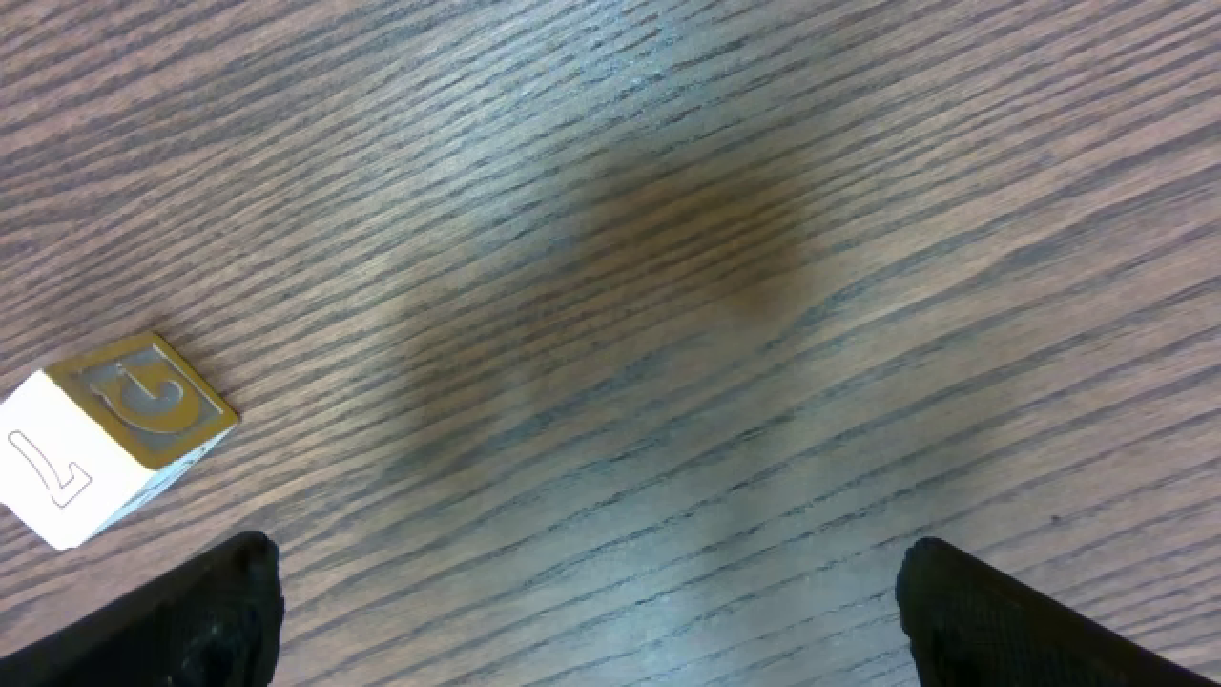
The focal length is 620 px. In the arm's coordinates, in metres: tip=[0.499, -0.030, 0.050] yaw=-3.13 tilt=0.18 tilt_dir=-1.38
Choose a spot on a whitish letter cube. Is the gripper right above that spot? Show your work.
Whitish letter cube: at (111, 420)
Where the gripper would land: (613, 431)
Offset right in the image ≈ -0.099 m
Offset up in the image ≈ 0.011 m
Image right, in the arm's axes = (cos(yaw), sin(yaw)) = (cos(-3.13), sin(-3.13)) = (-1.000, -0.012)
Image up, in the arm's axes = (-sin(yaw), cos(yaw)) = (0.012, -1.000)
Move = offset right × image right + offset up × image up = -0.099 × (-1.000, -0.012) + 0.011 × (0.012, -1.000) = (0.099, -0.010) m
New position = tip + move = (0.499, -0.030) + (0.099, -0.010) = (0.598, -0.040) m
Distance to move = √(0.099² + (-0.010)²) = 0.100 m
Lined up (within 0.02 m)? 0.100 ≥ 0.02, so no
